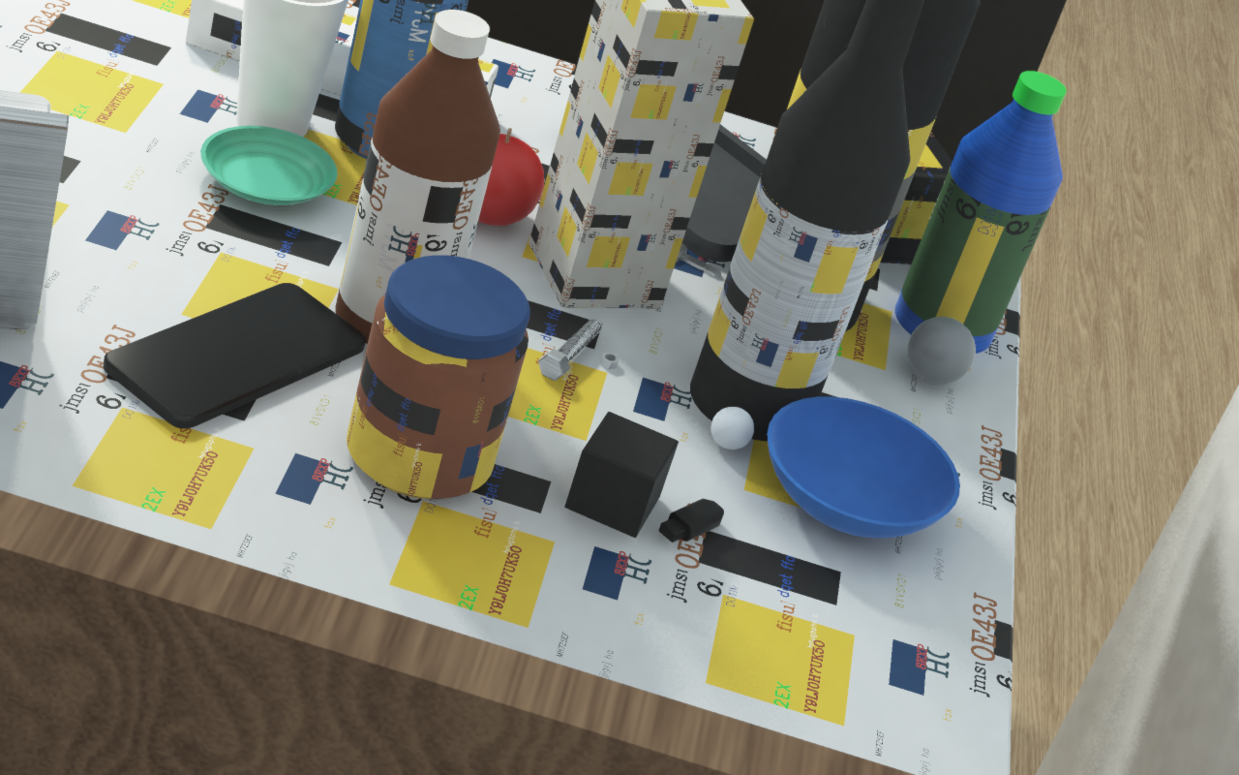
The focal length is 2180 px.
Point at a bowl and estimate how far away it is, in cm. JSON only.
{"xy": [861, 467], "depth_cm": 128.3}
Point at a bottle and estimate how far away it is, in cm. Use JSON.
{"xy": [423, 167], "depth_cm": 119.4}
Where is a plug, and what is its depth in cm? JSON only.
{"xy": [692, 520], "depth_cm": 119.1}
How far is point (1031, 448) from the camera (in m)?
2.54
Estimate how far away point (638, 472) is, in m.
1.16
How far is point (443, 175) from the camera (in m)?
1.20
